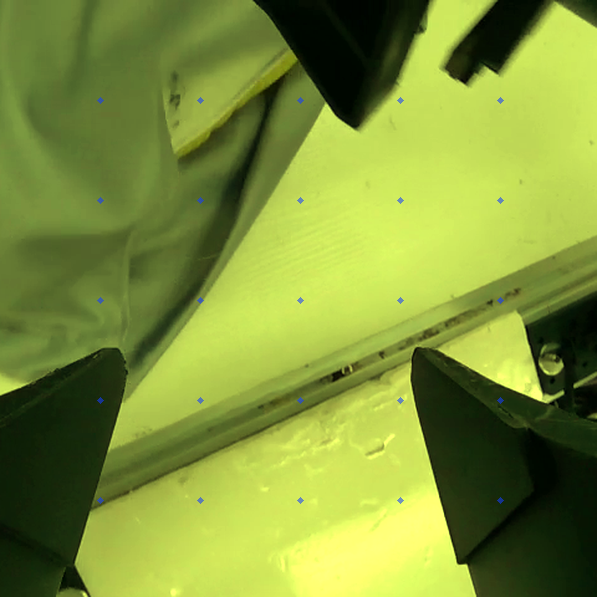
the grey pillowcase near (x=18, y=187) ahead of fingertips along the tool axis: 10.2cm
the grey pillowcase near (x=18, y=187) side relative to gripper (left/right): left
